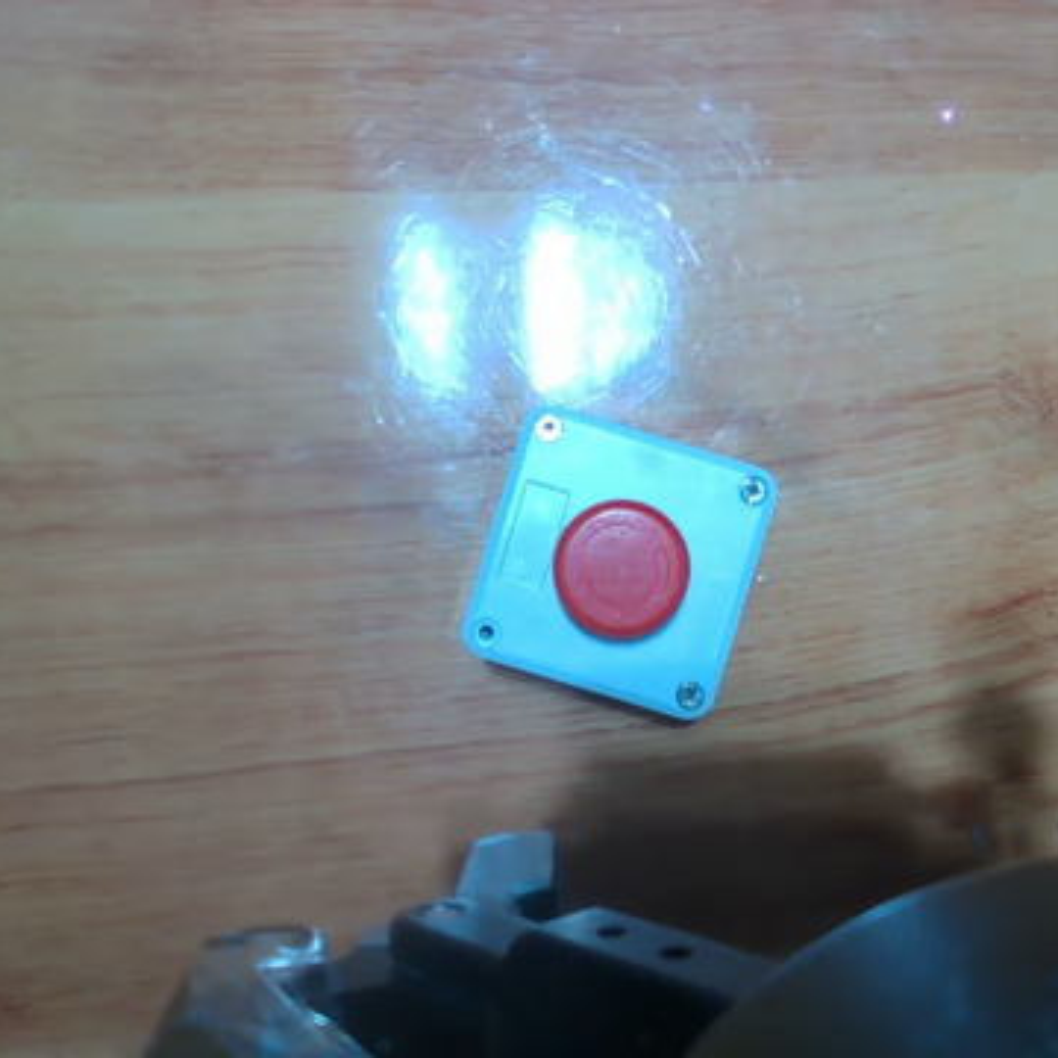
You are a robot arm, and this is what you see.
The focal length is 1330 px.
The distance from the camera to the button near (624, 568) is 13.4 inches.
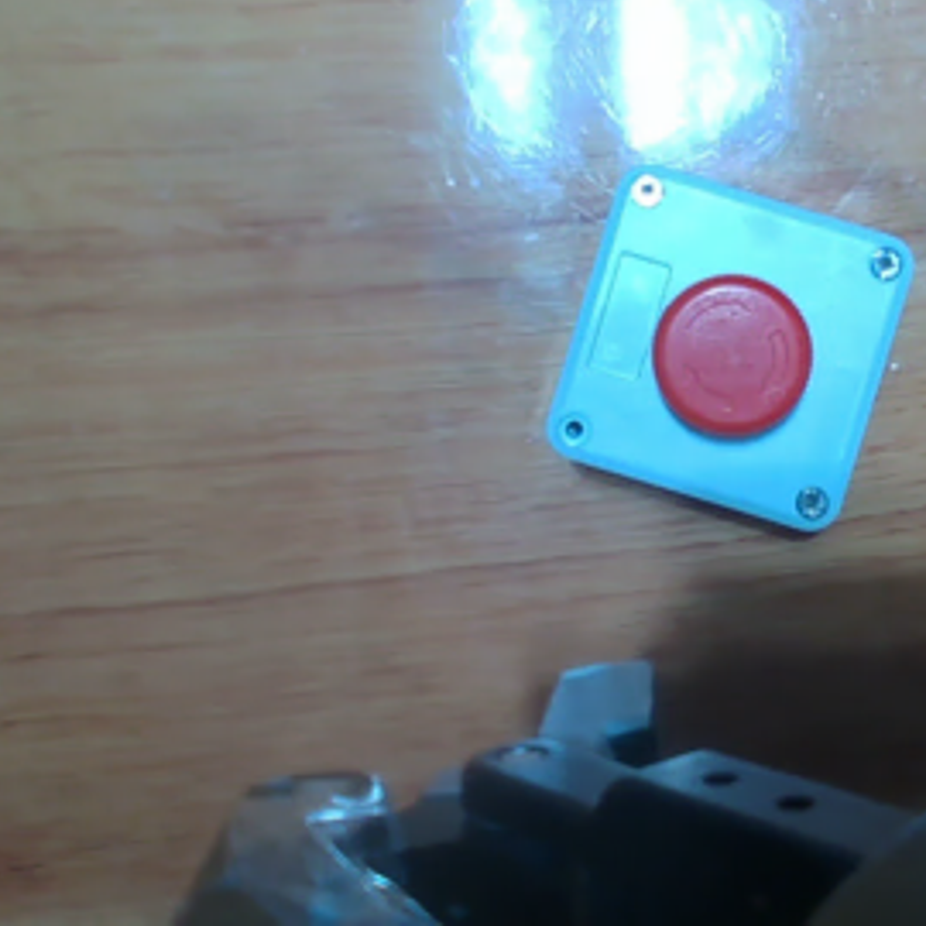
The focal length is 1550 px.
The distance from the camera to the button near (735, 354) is 13.4 inches.
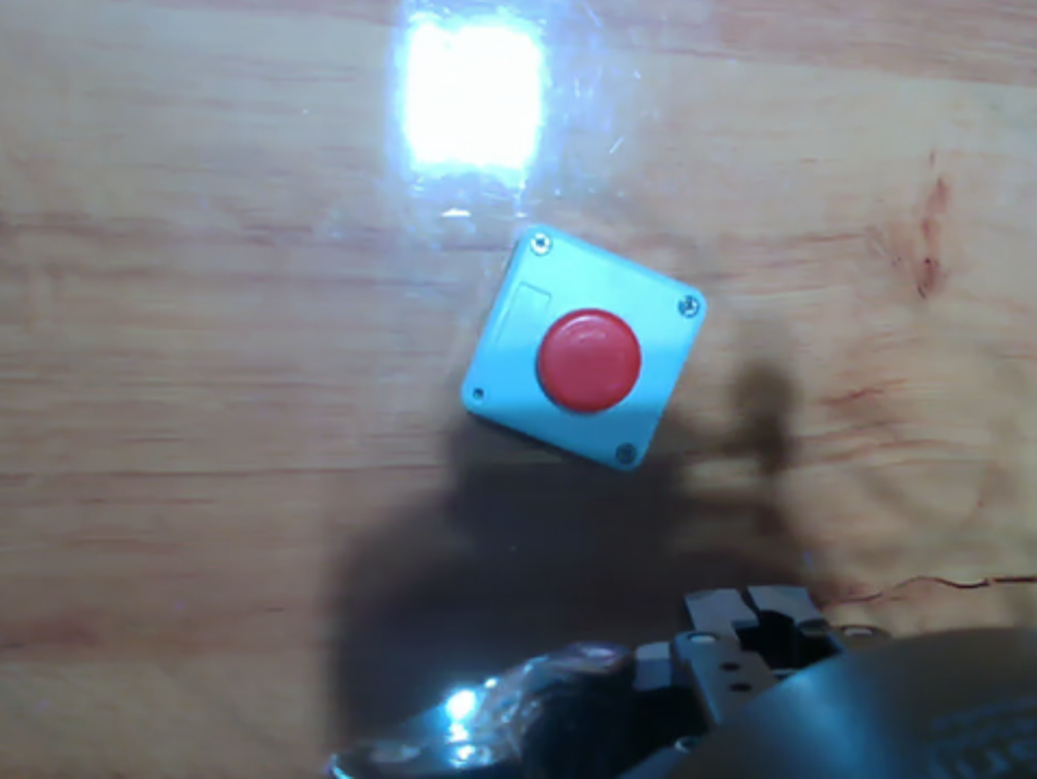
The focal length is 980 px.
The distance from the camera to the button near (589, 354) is 13.0 inches.
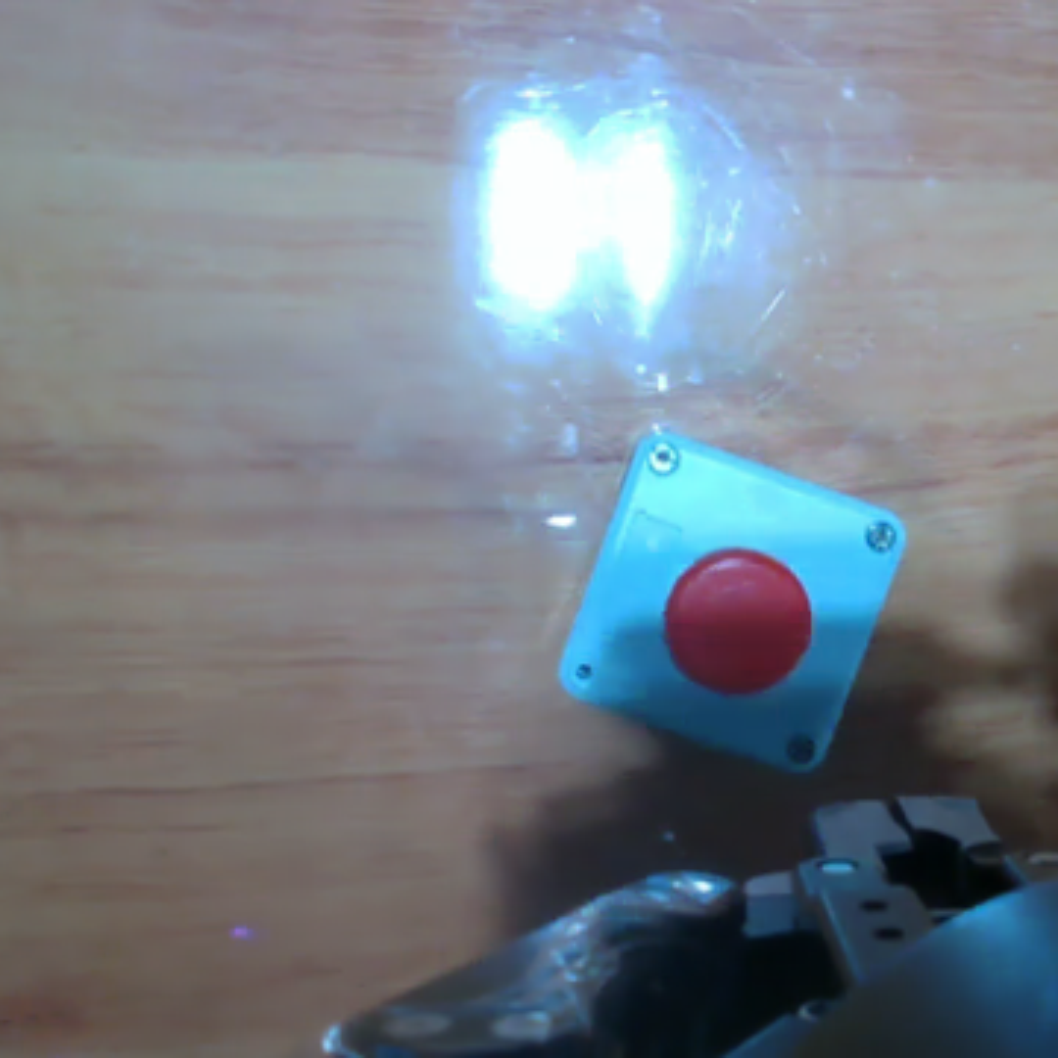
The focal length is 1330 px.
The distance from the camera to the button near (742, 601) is 12.2 inches.
